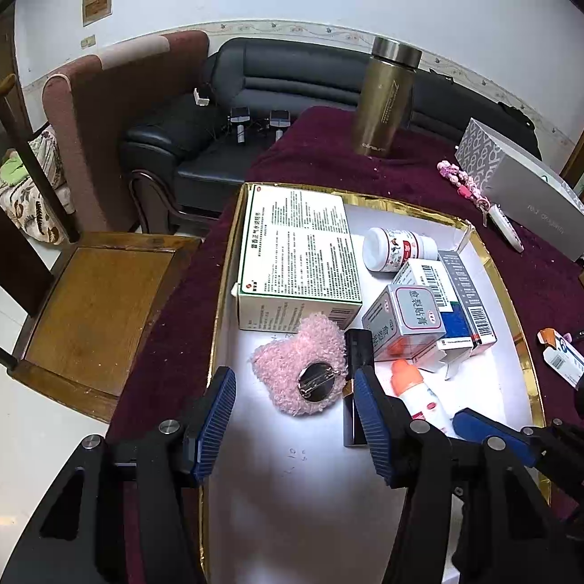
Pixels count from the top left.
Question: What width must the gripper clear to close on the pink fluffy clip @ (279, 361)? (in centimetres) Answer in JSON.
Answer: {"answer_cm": 4.9}

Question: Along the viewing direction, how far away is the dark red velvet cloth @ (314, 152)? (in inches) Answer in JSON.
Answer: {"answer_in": 12.4}

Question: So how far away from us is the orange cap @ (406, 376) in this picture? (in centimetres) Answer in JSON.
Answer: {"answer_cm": 15.7}

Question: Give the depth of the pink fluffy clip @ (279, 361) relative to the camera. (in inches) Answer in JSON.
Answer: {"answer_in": 5.4}

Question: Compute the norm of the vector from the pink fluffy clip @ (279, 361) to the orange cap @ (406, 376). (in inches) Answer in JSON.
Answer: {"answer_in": 3.2}

